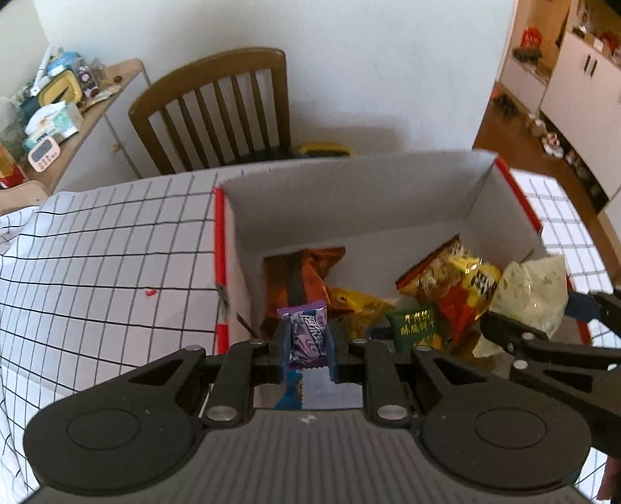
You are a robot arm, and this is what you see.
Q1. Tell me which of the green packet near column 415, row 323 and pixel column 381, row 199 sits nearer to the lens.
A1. the green packet near column 415, row 323

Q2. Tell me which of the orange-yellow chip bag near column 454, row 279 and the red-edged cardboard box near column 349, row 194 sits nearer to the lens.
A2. the orange-yellow chip bag

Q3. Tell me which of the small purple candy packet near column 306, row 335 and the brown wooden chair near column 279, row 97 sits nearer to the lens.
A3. the small purple candy packet

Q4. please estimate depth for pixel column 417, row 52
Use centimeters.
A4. 74.4 centimeters

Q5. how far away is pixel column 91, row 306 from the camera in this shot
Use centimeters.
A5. 29.4 centimeters

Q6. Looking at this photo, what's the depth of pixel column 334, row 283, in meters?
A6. 0.296 meters

